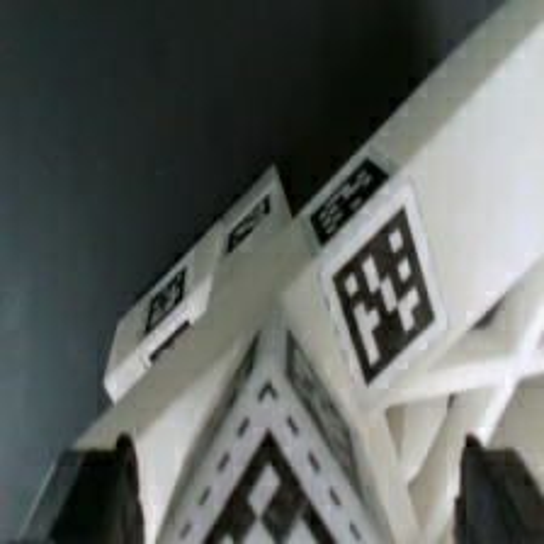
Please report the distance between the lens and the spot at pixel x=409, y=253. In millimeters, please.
Estimated at 94 mm.

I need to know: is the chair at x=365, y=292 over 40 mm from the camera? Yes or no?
Yes.

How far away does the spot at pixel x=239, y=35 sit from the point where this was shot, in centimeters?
Maybe 17.8 cm.

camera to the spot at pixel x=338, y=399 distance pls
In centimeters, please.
I'd estimate 9.3 cm.

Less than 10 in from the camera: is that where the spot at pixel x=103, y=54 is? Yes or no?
Yes.

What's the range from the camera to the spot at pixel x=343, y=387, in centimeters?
I'd say 9.8 cm.

